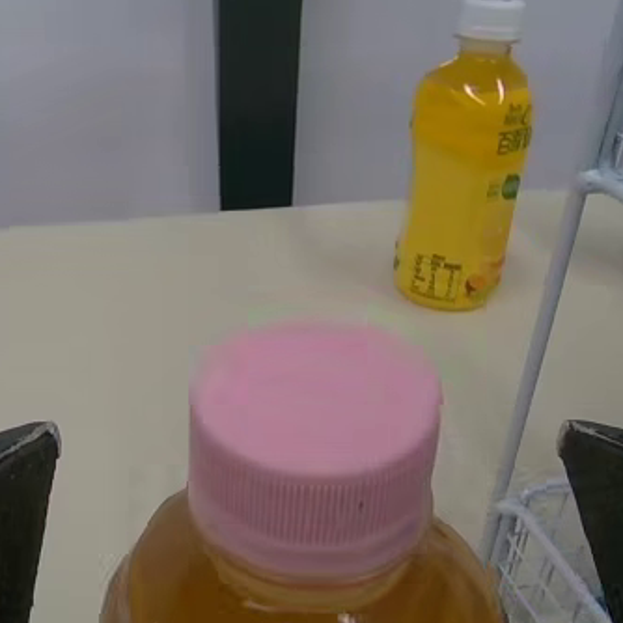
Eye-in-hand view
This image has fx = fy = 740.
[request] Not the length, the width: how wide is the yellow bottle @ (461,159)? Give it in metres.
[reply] 0.059 metres.
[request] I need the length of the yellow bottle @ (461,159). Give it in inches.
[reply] 6.1 inches.
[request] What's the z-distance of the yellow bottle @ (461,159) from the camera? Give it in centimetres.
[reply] 37.8 centimetres.
